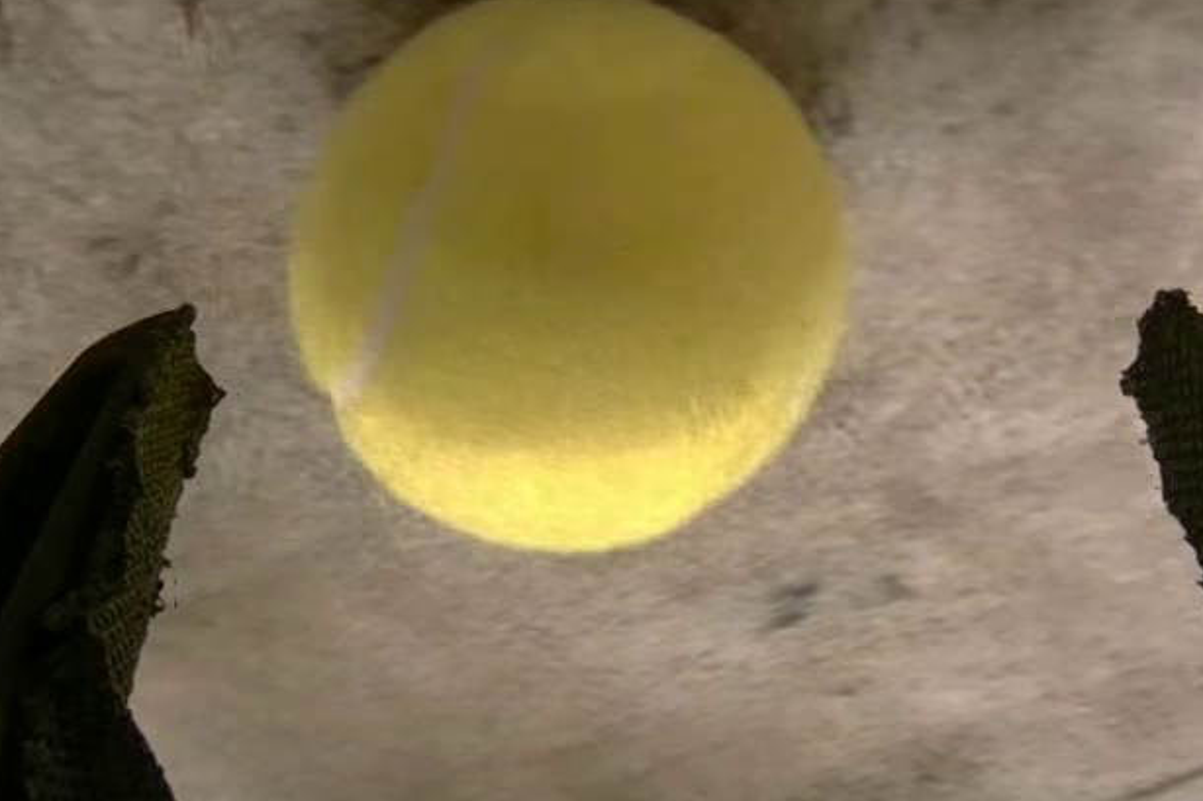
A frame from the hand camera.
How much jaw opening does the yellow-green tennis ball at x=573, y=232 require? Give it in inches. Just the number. 2.4
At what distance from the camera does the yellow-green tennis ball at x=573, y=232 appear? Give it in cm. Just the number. 12.7
